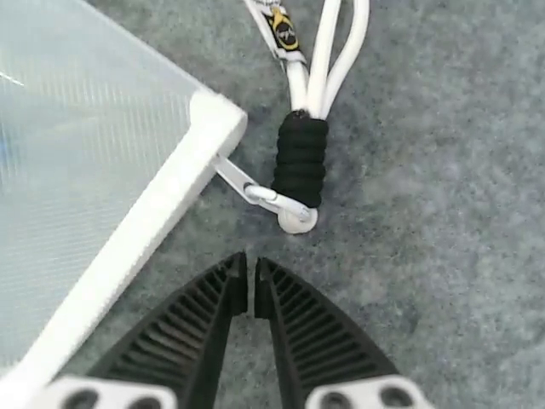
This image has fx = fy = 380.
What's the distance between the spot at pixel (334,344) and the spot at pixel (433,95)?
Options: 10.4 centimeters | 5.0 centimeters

10.4 centimeters

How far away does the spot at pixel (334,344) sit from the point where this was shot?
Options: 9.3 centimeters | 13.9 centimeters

9.3 centimeters

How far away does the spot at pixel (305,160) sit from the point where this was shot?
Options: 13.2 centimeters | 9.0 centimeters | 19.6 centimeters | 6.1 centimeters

13.2 centimeters

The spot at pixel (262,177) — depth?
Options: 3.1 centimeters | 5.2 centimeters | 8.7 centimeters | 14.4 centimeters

14.4 centimeters

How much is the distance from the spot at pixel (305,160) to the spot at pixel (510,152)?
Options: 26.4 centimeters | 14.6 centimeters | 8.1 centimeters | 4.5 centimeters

8.1 centimeters

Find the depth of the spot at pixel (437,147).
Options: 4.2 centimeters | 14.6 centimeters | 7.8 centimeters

14.6 centimeters

